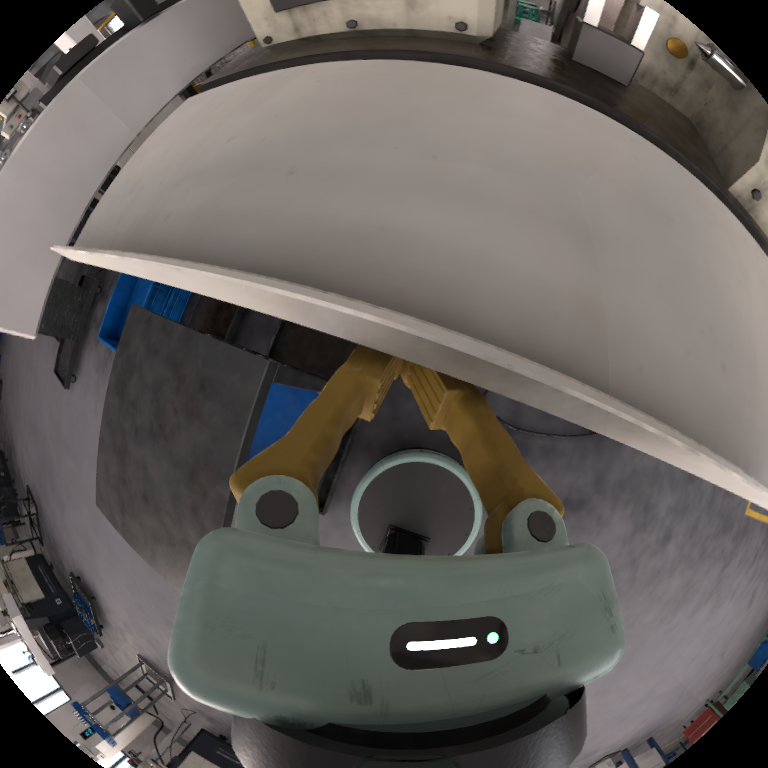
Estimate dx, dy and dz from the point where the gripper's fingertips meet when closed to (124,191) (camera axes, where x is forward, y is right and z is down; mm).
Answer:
(5, -246, -158)

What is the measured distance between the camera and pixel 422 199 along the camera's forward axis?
0.099 m

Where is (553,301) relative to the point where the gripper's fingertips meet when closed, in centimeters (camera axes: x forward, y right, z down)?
(-4.6, 5.2, -1.3)

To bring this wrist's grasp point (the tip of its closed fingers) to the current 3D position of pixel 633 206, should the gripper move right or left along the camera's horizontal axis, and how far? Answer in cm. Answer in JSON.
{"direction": "right", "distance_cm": 12.3}

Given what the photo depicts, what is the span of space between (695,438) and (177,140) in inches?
16.13

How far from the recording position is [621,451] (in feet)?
3.027

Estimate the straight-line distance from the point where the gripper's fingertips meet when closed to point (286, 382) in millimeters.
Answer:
337

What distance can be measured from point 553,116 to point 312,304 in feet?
0.655

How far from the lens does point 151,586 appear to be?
44.51 inches

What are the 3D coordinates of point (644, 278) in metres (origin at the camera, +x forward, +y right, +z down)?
(0.085, 0.117, -0.047)

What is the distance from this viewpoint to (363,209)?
101 mm

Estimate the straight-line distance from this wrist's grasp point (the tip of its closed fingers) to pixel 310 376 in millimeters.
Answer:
406

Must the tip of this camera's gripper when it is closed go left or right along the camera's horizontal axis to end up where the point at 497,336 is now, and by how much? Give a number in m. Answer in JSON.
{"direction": "right", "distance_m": 0.028}

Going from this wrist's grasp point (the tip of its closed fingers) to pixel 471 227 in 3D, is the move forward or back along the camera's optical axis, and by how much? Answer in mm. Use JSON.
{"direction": "back", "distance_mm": 39}

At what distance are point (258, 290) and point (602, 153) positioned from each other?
202mm

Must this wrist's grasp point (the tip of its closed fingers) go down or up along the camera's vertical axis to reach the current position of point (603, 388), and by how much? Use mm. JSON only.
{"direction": "down", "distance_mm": 19}

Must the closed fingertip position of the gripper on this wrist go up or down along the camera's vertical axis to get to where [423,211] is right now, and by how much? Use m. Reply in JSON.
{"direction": "up", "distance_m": 0.051}

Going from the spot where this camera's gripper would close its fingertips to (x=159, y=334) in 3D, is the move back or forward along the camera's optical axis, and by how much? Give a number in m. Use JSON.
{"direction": "forward", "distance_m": 0.259}

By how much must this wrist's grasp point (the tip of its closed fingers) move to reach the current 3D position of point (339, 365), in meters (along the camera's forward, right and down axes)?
(0.929, -0.176, -0.052)

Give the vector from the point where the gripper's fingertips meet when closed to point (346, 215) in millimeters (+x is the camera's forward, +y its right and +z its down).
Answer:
(-33, -25, -51)
